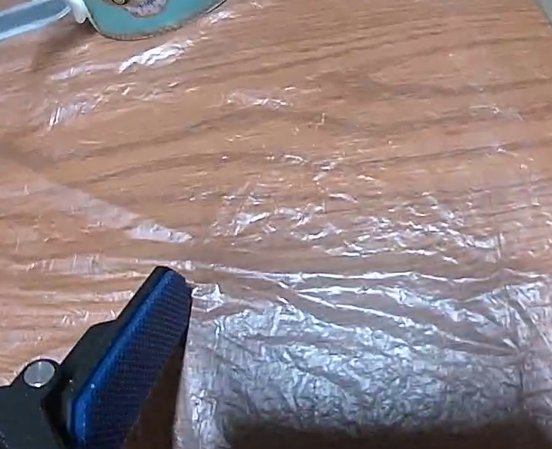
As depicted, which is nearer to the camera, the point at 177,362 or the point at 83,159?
the point at 177,362

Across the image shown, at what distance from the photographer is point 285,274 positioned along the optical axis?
0.123m

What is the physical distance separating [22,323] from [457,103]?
0.158m

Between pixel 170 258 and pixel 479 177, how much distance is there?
0.092 metres

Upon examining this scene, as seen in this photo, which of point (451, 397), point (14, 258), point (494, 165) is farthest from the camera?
point (14, 258)

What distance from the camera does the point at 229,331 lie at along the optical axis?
0.119 metres

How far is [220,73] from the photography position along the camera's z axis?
0.161 metres

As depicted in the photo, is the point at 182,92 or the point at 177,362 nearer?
the point at 177,362

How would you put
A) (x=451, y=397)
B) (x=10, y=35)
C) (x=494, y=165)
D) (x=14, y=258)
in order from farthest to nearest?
(x=10, y=35), (x=14, y=258), (x=494, y=165), (x=451, y=397)

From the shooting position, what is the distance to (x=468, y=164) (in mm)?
126

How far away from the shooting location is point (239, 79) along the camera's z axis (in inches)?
6.22

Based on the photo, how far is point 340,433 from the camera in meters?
0.103

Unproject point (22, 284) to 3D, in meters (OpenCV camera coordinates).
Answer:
(-0.086, 0.023, 0.139)

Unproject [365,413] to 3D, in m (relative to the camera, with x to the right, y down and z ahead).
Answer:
(0.019, 0.046, 0.103)

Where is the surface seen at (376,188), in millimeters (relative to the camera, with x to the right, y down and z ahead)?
(28, -10, 129)

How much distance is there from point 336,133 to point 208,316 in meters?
0.066

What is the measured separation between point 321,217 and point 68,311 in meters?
0.083

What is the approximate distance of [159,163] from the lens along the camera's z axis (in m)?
0.148

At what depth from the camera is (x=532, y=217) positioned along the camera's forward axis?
0.114 metres

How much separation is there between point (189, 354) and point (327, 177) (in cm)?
6.3

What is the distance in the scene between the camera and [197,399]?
4.46 inches

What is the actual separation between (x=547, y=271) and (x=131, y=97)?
5.96 inches
